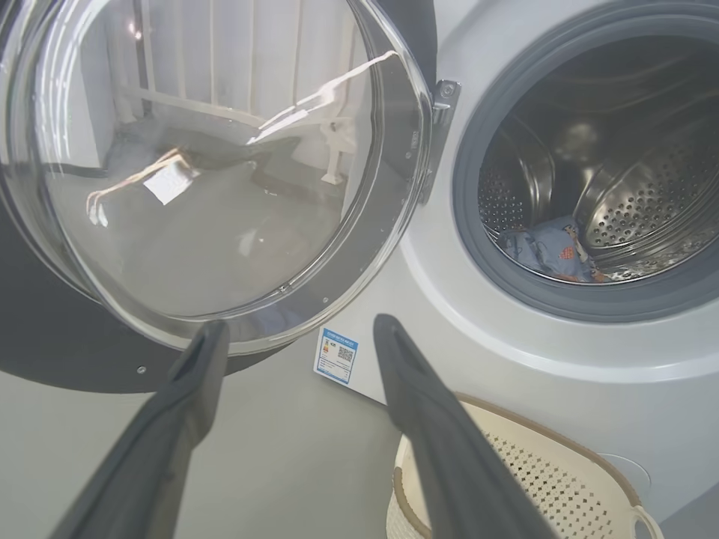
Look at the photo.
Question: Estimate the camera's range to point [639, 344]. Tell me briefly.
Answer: I'd say 45.7 cm.

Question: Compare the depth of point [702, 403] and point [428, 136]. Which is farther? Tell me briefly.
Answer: That would be point [702, 403].

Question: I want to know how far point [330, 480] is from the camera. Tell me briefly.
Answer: Looks like 52.9 cm.

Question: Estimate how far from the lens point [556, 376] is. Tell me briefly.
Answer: It's roughly 49.5 cm from the lens.

